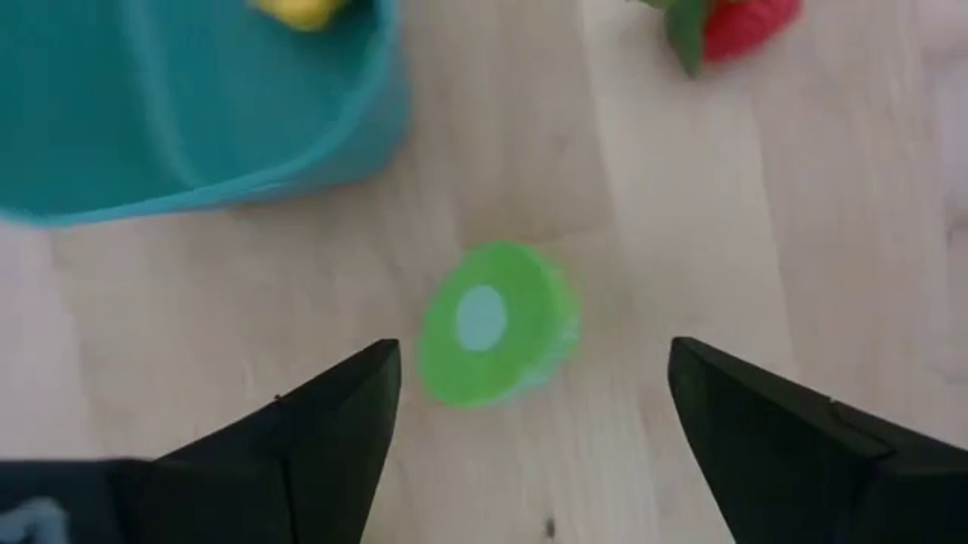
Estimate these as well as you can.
If the camera rolled a half turn around its lens axis, which side of the image would the teal tub at (183,106) be on, right or left?
A. left B. right
B.

In photo terms, if a rope tied to the teal tub at (183,106) is pulled rightwards, does the teal tub at (183,106) move away from the centre or toward the centre?
A. away from the centre B. toward the centre
B.

